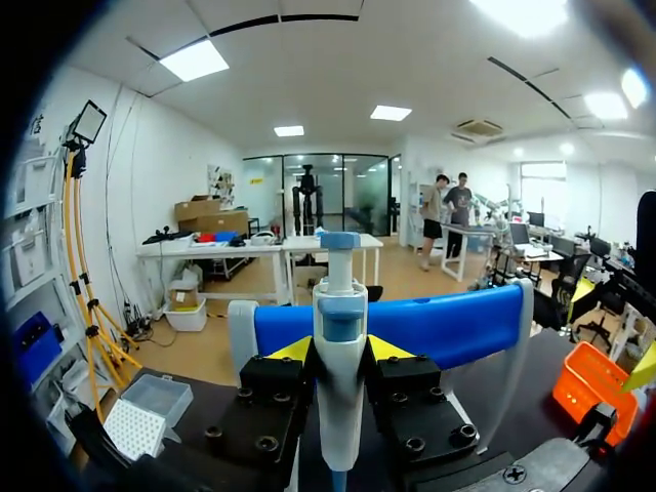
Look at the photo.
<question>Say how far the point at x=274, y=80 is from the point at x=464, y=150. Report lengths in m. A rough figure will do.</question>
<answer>4.42 meters</answer>
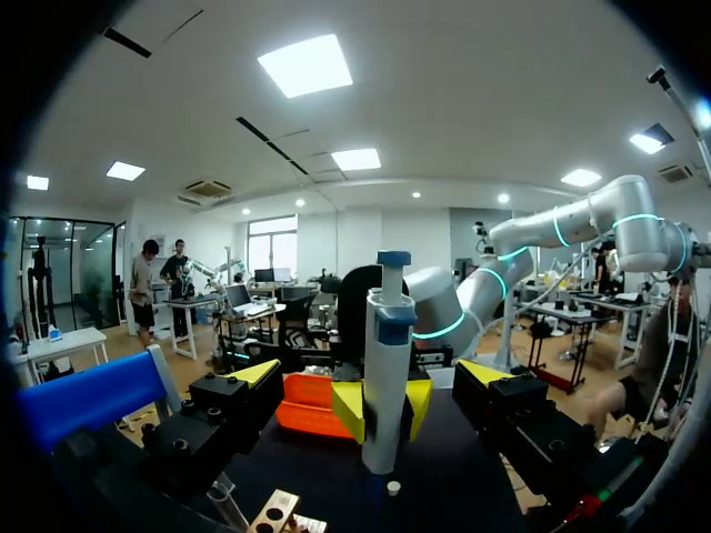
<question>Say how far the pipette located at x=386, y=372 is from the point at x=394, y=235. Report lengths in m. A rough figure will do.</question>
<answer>5.32 meters</answer>
